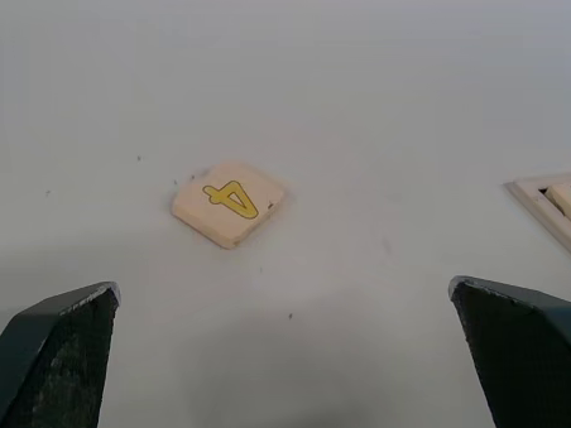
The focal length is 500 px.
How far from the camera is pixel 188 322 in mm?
133

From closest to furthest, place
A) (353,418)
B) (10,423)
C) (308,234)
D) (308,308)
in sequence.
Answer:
(10,423), (353,418), (308,308), (308,234)

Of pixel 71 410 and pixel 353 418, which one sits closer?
pixel 71 410

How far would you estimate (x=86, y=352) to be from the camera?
3.11 inches

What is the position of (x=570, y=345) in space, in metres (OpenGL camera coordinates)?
(0.039, -0.018, -0.070)

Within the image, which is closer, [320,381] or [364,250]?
[320,381]

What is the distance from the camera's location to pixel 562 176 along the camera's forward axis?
0.774 ft

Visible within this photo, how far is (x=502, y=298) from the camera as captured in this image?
86mm

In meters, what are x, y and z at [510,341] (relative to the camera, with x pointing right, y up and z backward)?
(0.037, -0.021, -0.083)

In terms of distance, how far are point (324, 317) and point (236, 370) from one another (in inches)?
1.28

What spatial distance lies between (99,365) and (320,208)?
0.359 ft

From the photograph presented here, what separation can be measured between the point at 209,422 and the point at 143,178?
3.49 inches

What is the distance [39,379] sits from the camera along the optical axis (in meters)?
0.06

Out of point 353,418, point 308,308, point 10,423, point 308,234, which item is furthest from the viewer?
point 308,234

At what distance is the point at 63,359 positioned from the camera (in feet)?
0.23

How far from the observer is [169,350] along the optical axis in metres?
0.13

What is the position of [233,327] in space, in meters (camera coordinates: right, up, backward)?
(-0.014, -0.032, -0.136)

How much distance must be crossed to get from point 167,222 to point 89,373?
0.268 ft

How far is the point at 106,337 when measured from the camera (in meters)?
0.09

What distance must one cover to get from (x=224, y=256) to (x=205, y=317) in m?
0.02

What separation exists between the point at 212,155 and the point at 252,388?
0.309 feet

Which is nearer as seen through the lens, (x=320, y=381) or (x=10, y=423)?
(x=10, y=423)

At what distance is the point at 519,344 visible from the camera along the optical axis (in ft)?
0.26
